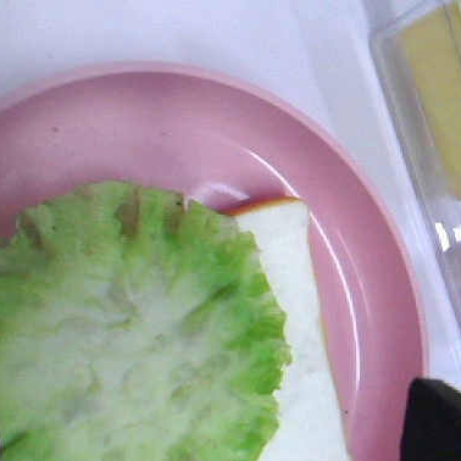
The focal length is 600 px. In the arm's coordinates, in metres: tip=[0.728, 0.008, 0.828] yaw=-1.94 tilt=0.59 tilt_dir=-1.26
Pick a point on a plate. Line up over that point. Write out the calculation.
Plate: at (199, 133)
Where the gripper would land: (84, 366)
Error right in the picture ≈ 0.048 m
Error up in the picture ≈ 0.080 m
Picture right, in the arm's axes = (cos(yaw), sin(yaw)) = (cos(-1.94), sin(-1.94)) = (-0.361, -0.933)
Picture up, in the arm's axes = (-sin(yaw), cos(yaw)) = (0.933, -0.361)
Move = error right × picture right + error up × picture up = 0.048 × (-0.361, -0.933) + 0.080 × (0.933, -0.361) = (0.057, -0.074) m
Target = tip + move = (0.728, 0.008) + (0.057, -0.074) = (0.785, -0.066) m
Distance to move = √(0.057² + (-0.074)²) = 0.093 m
Lined up already (within 0.02 m)? 0.093 ≥ 0.02, so no
